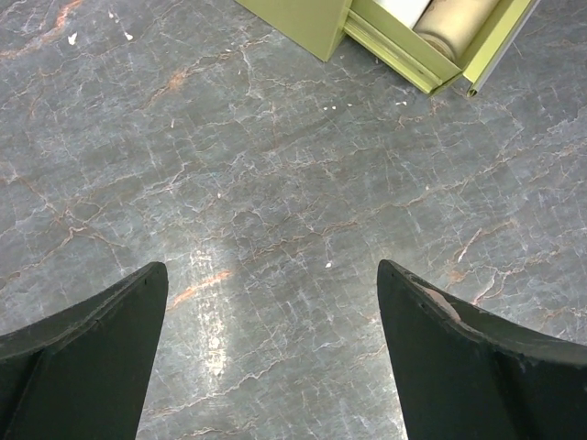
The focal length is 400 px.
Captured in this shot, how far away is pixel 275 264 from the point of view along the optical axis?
0.33 meters

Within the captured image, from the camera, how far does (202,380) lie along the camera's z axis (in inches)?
12.42

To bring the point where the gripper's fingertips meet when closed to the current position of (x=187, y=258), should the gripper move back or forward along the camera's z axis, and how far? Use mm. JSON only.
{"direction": "forward", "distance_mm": 172}

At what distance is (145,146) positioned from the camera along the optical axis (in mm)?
325

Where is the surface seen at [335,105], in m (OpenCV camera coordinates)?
(0.035, -0.097, 0.338)

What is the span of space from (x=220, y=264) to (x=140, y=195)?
0.09 meters

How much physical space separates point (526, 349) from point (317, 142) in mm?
279

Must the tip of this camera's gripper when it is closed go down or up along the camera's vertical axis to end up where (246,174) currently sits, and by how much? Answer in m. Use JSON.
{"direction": "up", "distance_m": 0.057}

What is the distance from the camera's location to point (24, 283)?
1.019ft

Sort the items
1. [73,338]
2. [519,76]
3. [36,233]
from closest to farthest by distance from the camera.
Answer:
[73,338], [36,233], [519,76]

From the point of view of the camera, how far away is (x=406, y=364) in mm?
118

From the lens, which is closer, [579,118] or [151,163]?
[151,163]

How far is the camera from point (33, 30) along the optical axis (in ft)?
1.06

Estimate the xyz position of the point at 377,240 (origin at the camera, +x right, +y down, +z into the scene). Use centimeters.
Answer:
(6.9, 1.7, 33.3)

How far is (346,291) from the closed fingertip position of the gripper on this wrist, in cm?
19.0

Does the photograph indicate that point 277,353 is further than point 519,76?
No

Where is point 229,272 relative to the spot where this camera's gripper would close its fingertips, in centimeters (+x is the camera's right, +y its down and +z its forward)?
(-4.4, 2.4, 17.4)

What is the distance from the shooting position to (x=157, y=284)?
13.2cm

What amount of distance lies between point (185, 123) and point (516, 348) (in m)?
0.31

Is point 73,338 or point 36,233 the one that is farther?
point 36,233

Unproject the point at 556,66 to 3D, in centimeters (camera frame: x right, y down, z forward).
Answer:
(22.9, -13.4, 35.3)

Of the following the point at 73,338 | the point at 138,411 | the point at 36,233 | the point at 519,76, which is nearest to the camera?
the point at 73,338

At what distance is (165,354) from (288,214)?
15.1 centimetres

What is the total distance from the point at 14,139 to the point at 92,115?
0.07 metres

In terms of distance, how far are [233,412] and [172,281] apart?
0.382 ft

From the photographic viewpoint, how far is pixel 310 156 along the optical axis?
1.094 feet

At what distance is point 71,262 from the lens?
0.31 m
